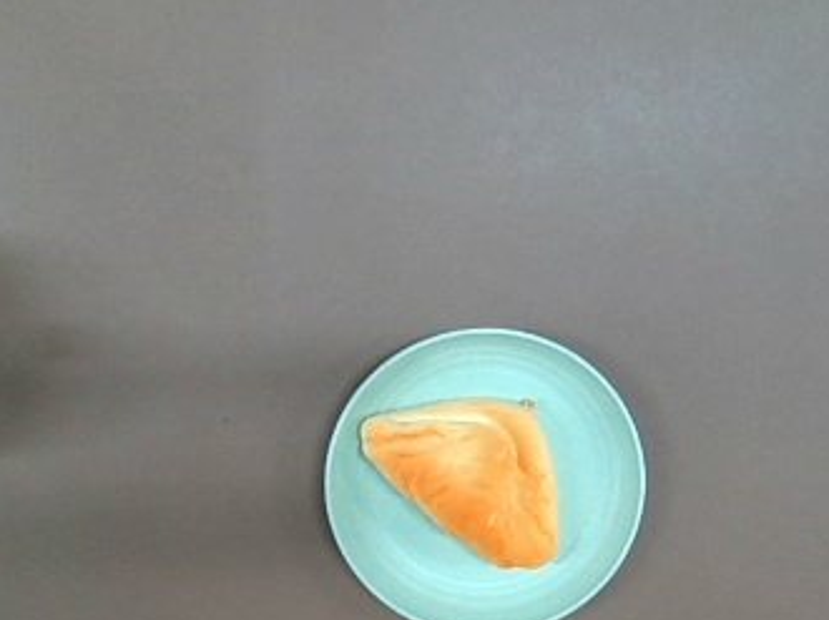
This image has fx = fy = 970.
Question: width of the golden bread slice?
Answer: roughly 10.0 centimeters

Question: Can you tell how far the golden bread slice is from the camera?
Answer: roughly 57.7 centimeters

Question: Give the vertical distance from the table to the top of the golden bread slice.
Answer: roughly 4.7 centimeters

